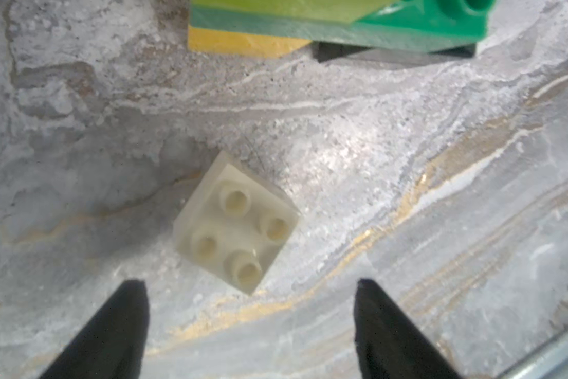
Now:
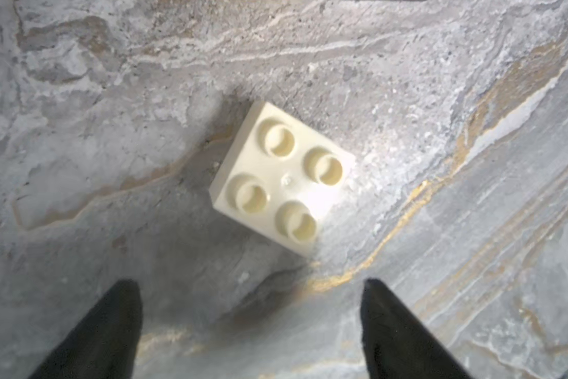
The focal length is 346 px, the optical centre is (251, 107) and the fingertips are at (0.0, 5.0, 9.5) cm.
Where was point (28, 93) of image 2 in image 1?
[17, 126]
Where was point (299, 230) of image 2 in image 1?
[243, 274]
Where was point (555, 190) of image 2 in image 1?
[485, 246]
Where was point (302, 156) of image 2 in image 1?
[253, 214]
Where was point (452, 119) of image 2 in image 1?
[400, 178]
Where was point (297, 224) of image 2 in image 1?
[242, 270]
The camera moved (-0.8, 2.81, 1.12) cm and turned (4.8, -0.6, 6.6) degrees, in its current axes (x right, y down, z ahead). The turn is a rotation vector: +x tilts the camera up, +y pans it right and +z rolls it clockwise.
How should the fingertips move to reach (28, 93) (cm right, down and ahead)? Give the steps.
In image 1: (17, 126)
Lens distortion: small
With the camera's turn undone = (17, 126) rotated by (-4.8, 0.6, -6.6) degrees = (25, 182)
Disparity in y = 182 - 93 = 89 px
Pixels from centre = 182 - 107 = 75 px
Depth = (focal length * move down - pixels from centre * move ahead) / disparity = (346 * 2.81 - 75 * 1.12) / 89 = (972.26 - 84) / 89 = 888.26 / 89 = 10.0 cm
Right of the camera = (x - centre x) * depth / focal length = (28 - 251) * 10.0 / 346 = -6.4 cm
Down from the camera = (y - centre y) * depth / focal length = (93 - 107) * 10.0 / 346 = -0.4 cm
From the fingertips = (right, down, depth) - fingertips = (-6.4, -0.4, 10.0) - (0.0, 5.0, 9.5) = (-6.4, -5.4, 0.5) cm
Would closing now pinch that exact spot? no
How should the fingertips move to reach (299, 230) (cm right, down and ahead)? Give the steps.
In image 1: (243, 274)
Lens distortion: small
With the camera's turn undone = (243, 274) rotated by (-4.8, 0.6, -6.6) degrees = (268, 311)
Disparity in y = 311 - 230 = 81 px
Pixels from centre = 311 - 107 = 204 px
Depth = (focal length * move down - pixels from centre * move ahead) / disparity = (346 * 2.81 - 204 * 1.12) / 81 = (972.26 - 228.48) / 81 = 743.78 / 81 = 9.2 cm
Right of the camera ≈ 1.3 cm
Down from the camera ≈ 3.1 cm
From the fingertips = (right, down, depth) - fingertips = (1.3, 3.1, 9.2) - (0.0, 5.0, 9.5) = (1.3, -1.9, -0.3) cm
Would closing now pinch that exact spot? no
